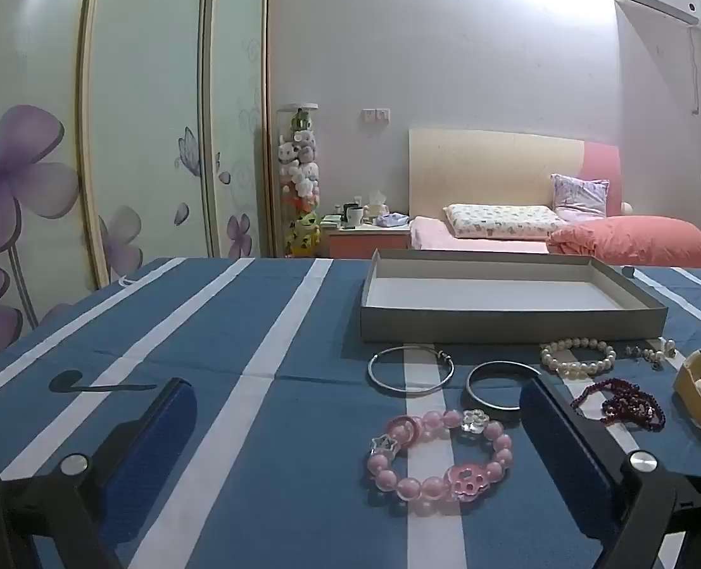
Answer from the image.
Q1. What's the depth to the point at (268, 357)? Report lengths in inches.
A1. 13.1 in.

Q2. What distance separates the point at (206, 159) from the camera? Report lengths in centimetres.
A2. 153.9 cm.

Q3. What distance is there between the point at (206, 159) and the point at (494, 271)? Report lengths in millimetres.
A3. 1414 mm.

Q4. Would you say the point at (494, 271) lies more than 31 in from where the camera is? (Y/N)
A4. N.

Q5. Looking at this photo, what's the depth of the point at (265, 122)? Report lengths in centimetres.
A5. 224.8 cm.

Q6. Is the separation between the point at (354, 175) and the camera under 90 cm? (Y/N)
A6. N.

